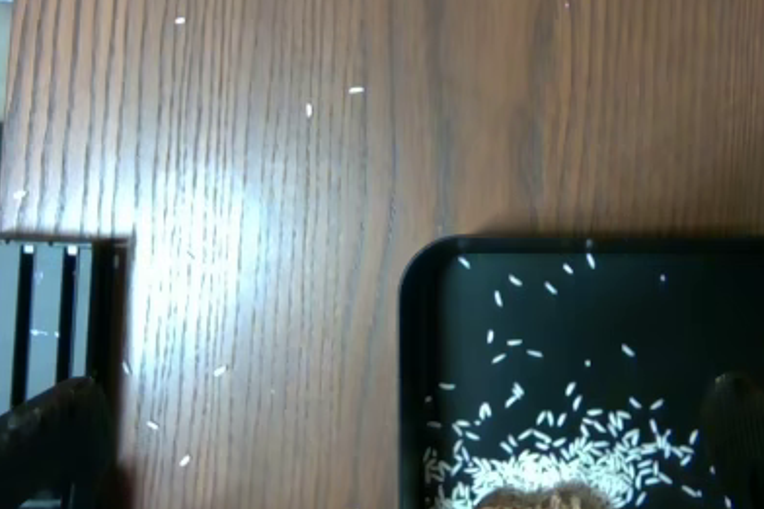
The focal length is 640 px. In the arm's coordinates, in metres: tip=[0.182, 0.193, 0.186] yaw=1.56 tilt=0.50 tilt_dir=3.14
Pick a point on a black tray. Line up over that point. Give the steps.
Black tray: at (751, 307)
Where the gripper would land: (406, 285)
Error right in the image ≈ 0.156 m
Error up in the image ≈ -0.011 m
Image right, in the arm's axes = (cos(yaw), sin(yaw)) = (cos(1.56), sin(1.56)) = (0.011, 1.000)
Image up, in the arm's axes = (-sin(yaw), cos(yaw)) = (-1.000, 0.011)
Move = error right × image right + error up × image up = 0.156 × (0.011, 1.000) + (-0.011) × (-1.000, 0.011) = (0.013, 0.156) m
Target = tip + move = (0.182, 0.193) + (0.013, 0.156) = (0.195, 0.349) m
Length of the move = √(0.013² + 0.156²) = 0.157 m
Lined up already (within 0.02 m)? 0.157 ≥ 0.02, so no
